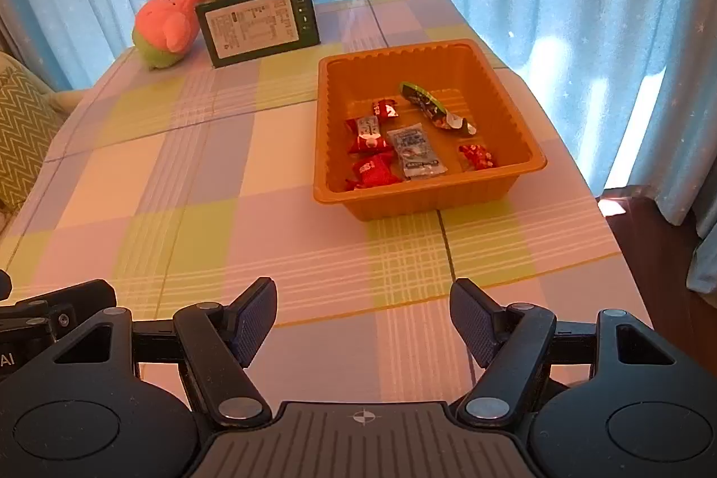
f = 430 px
please estimate depth for the orange tray Answer: Approx. 56.8 cm
Please work out how wide the orange tray is. Answer: Approx. 21.8 cm
In three-dimensional space, how far apart are the green box at pixel <265, 17> and the orange tray at pixel <453, 71>? Answer: Approx. 34.7 cm
